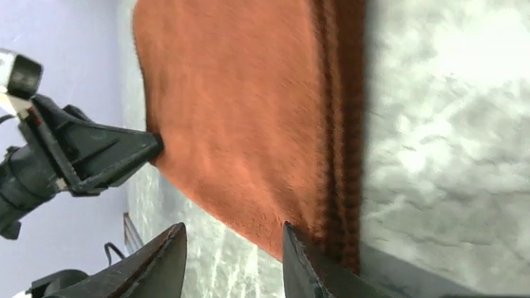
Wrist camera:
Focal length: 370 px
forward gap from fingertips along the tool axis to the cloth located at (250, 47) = 9 cm
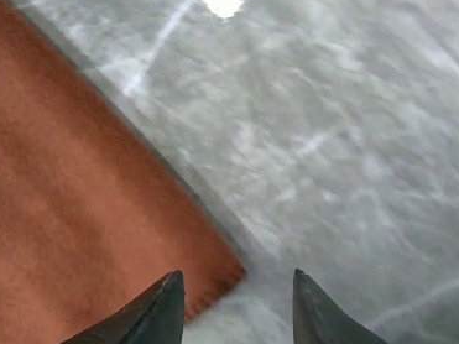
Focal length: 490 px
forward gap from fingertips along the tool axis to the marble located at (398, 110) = 6 cm
